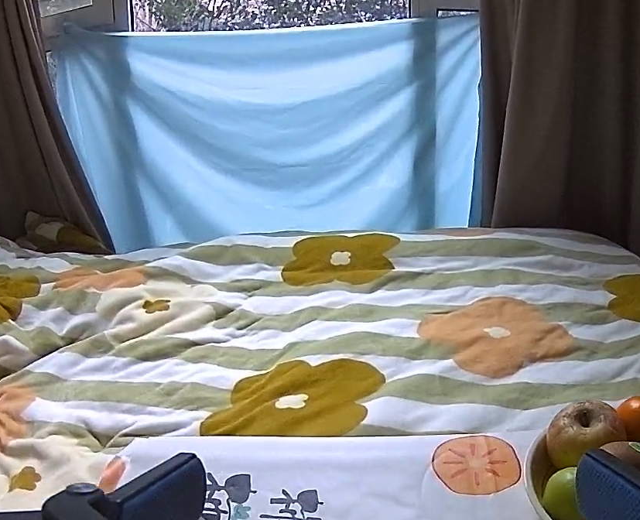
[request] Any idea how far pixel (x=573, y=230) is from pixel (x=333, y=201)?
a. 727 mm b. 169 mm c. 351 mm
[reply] a
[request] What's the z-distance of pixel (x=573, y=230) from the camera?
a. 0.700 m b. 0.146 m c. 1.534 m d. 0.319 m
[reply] c
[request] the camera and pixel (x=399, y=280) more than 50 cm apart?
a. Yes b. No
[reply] a
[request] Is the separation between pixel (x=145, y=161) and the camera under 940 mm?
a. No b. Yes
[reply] a
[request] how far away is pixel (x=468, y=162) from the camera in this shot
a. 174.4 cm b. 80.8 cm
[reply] a
